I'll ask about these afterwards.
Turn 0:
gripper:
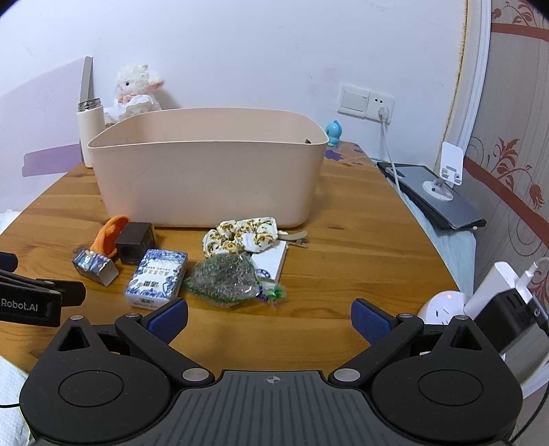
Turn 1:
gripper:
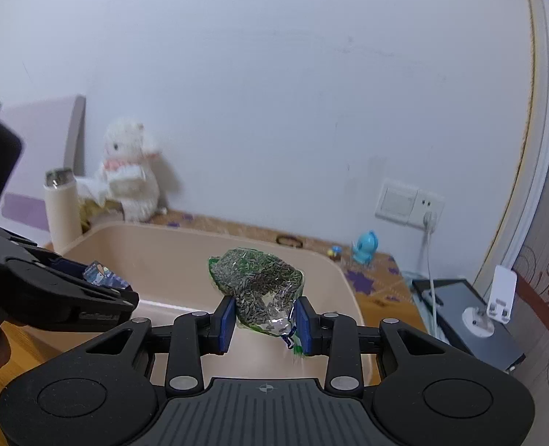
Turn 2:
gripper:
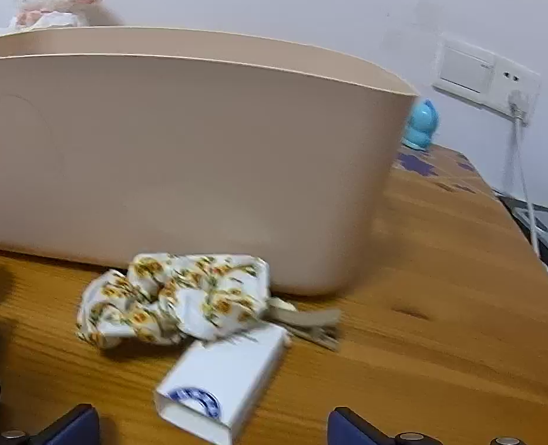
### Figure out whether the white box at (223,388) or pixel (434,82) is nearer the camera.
white box at (223,388)

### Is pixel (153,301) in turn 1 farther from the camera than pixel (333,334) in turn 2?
Yep.

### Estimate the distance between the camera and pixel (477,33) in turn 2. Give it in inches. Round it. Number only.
22

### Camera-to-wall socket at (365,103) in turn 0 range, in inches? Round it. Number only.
25

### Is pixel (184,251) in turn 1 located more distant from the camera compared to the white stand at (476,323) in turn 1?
Nope.

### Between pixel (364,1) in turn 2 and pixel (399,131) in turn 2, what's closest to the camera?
pixel (399,131) in turn 2

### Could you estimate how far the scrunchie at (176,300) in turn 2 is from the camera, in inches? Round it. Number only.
7

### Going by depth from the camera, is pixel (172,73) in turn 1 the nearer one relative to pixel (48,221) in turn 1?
Nope.

